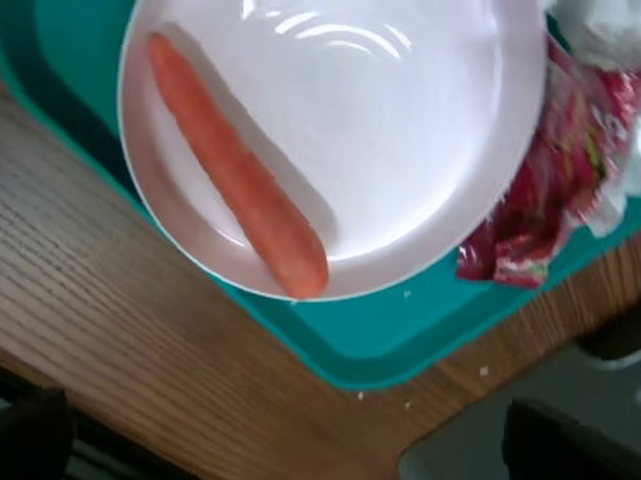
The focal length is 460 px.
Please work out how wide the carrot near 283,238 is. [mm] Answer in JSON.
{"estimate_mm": 21}
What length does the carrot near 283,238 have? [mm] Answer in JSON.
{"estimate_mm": 129}
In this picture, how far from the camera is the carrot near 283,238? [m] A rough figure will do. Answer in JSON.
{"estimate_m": 0.21}
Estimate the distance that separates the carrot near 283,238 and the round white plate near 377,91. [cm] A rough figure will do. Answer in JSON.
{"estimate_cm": 8}
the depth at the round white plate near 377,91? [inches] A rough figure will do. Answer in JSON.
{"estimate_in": 8}
